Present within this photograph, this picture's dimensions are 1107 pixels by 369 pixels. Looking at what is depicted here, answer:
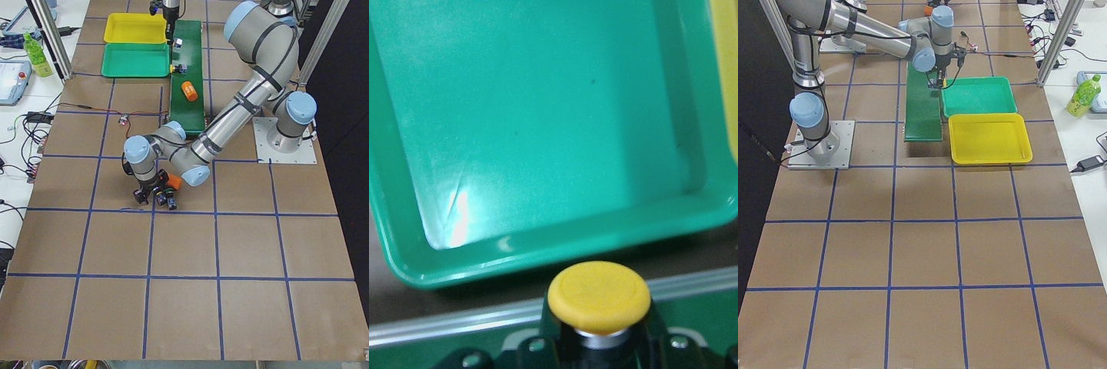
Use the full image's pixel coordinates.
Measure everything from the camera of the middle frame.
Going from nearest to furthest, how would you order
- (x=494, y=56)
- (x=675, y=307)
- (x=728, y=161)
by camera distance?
(x=675, y=307) < (x=728, y=161) < (x=494, y=56)

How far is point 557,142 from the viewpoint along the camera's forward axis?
0.254m

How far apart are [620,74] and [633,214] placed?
9.7 centimetres

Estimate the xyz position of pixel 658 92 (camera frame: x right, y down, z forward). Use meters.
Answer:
(0.073, -0.064, 0.244)

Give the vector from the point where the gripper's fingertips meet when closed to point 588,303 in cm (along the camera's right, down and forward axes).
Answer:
(-0.6, -1.4, -2.8)

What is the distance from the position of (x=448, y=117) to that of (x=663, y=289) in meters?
0.183

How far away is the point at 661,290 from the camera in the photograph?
0.199m

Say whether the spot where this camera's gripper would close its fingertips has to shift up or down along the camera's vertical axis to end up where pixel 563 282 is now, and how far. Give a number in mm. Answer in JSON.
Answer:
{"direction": "up", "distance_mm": 18}

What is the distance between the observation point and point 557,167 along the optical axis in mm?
256

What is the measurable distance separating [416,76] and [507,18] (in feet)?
0.247

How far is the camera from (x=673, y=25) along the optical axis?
23.8 cm

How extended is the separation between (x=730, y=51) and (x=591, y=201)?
13.0 cm

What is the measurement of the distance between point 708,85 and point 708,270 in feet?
0.431

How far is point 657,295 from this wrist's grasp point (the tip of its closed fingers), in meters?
0.052

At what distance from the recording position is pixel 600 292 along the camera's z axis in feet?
0.449

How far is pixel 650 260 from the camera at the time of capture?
25.9cm

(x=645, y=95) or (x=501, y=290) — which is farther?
(x=501, y=290)

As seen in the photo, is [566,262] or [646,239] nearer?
[646,239]

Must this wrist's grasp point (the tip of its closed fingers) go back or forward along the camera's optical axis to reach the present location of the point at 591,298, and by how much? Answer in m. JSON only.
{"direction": "back", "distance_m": 0.025}

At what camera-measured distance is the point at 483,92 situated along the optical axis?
0.255 meters

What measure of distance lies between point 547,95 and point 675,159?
100 millimetres

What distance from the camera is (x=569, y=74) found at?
248mm

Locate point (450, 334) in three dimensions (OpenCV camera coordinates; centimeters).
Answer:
(-5.8, 8.5, 20.6)

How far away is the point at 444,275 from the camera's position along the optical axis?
9.75 inches

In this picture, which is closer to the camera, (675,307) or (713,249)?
(675,307)

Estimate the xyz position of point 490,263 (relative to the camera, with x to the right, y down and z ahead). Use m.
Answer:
(-0.043, 0.053, 0.245)

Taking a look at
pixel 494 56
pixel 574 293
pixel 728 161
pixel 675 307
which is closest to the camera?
pixel 574 293
